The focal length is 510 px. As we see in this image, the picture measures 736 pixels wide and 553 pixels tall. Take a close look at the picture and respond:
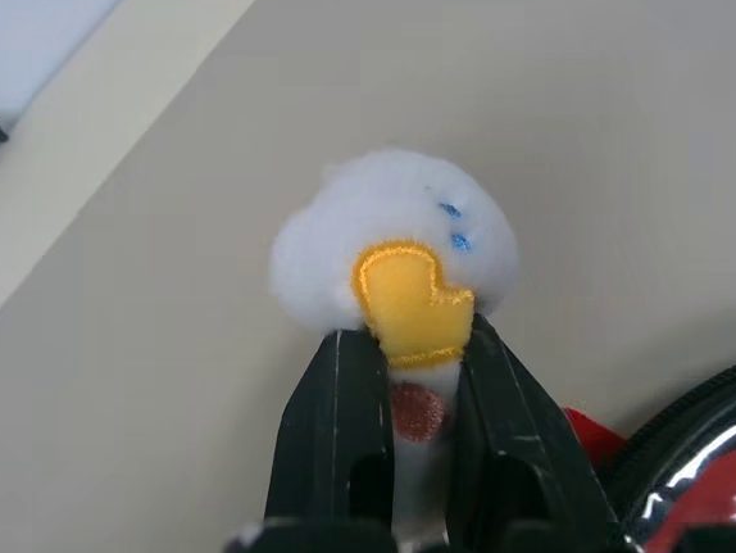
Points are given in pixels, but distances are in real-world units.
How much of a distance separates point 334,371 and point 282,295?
0.027m

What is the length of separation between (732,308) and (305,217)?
0.401ft

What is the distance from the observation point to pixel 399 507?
77 mm

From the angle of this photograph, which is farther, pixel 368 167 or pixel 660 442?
pixel 660 442

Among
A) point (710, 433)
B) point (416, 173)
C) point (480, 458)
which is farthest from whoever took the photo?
point (710, 433)

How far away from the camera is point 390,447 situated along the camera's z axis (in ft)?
0.203

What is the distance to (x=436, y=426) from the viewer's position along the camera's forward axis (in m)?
0.075

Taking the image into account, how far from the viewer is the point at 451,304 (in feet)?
0.251

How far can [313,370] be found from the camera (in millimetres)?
75

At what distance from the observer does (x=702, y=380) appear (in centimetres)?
13.5

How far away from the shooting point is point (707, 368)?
0.135 meters

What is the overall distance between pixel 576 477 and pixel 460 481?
0.017m

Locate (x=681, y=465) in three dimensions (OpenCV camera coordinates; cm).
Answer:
(7.7, 4.7, 12.3)

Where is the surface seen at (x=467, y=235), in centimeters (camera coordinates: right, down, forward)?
(1.7, -0.7, 8.5)

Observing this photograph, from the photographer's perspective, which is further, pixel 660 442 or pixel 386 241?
pixel 660 442

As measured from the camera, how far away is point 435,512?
78 mm

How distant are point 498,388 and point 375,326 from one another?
0.065 feet
